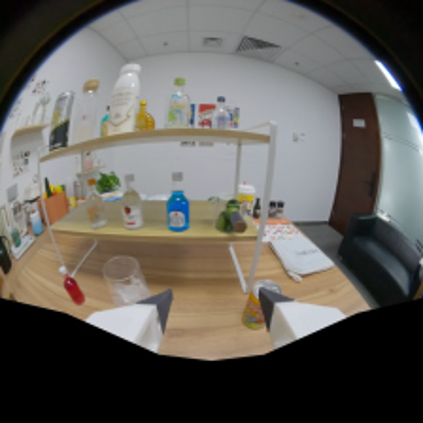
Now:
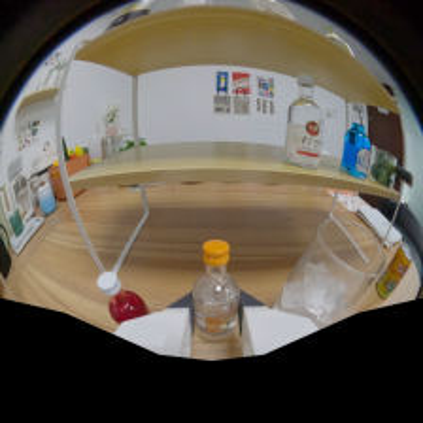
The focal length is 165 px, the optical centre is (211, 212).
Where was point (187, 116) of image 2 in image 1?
[156, 148]
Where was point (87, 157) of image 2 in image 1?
[64, 194]
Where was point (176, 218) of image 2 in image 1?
[111, 247]
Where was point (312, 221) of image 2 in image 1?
[205, 253]
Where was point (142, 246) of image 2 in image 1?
[88, 262]
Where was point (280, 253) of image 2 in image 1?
[159, 275]
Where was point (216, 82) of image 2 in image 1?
hidden
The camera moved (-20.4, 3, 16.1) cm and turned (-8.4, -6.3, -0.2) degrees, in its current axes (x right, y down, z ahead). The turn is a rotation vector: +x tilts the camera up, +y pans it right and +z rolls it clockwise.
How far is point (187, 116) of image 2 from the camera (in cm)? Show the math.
Match in image 1: (156, 148)
Lens distortion: too large to triangulate
Depth ≈ 162.7 cm
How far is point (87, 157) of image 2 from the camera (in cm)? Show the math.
Match in image 1: (64, 194)
Lens distortion: too large to triangulate
Depth ≈ 50.2 cm
